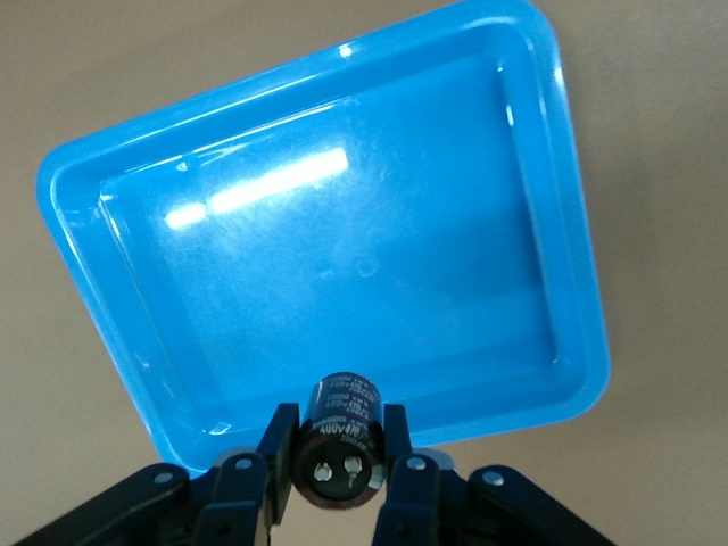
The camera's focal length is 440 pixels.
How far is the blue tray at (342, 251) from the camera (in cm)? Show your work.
Physical span ≈ 32.9 cm
Edges: (111, 354), (580, 186)
Span in pixels = √((580 - 111)² + (354 - 186)²) = 498 px
Depth = focal length · physical span / span in pixels = 440 · 32.9 / 498 = 29.1 cm
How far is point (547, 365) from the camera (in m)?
0.31
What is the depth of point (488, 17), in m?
0.23
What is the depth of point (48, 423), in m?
0.37
